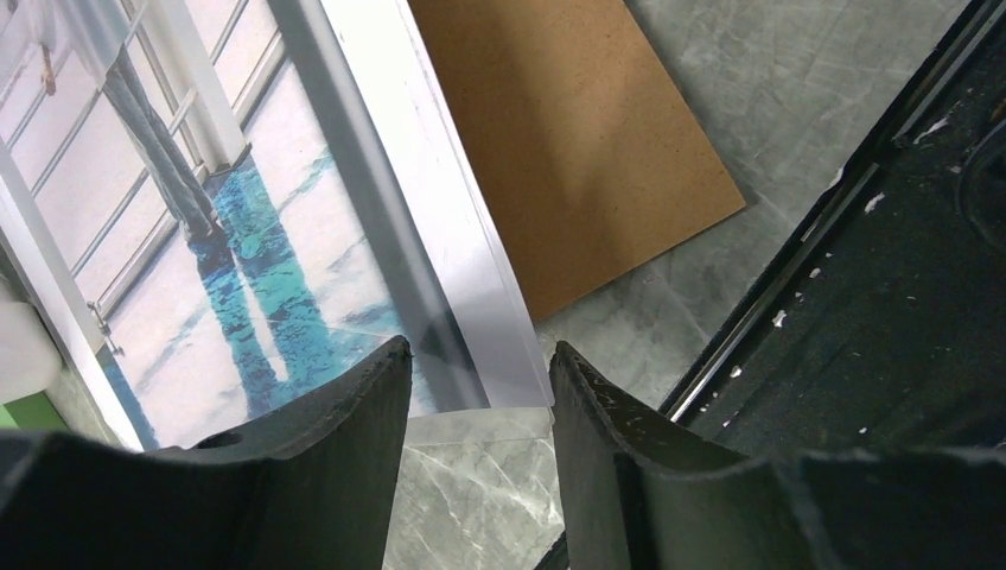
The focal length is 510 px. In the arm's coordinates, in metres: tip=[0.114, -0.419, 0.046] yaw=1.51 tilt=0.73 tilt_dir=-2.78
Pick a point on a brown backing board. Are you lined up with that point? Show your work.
Brown backing board: pixel (605, 183)
Spot straight below the gripper: (509, 324)
Gap right in the image ~ 0.028 m
Gap up in the image ~ 0.047 m
Image right, in the arm's axes = (cos(yaw), sin(yaw)) = (cos(1.51), sin(1.51)) = (0.061, 0.998)
Image up, in the arm's axes = (-sin(yaw), cos(yaw)) = (-0.998, 0.061)
Move = gap right * image right + gap up * image up = 0.028 * (0.061, 0.998) + 0.047 * (-0.998, 0.061) = (-0.045, 0.031) m
Goal = tip + move = (0.114, -0.419) + (-0.045, 0.031) = (0.069, -0.388) m
Distance to move = sqrt((-0.045)**2 + 0.031**2) = 0.055 m
Lined up (within 0.02 m)? 0.055 >= 0.02, so no
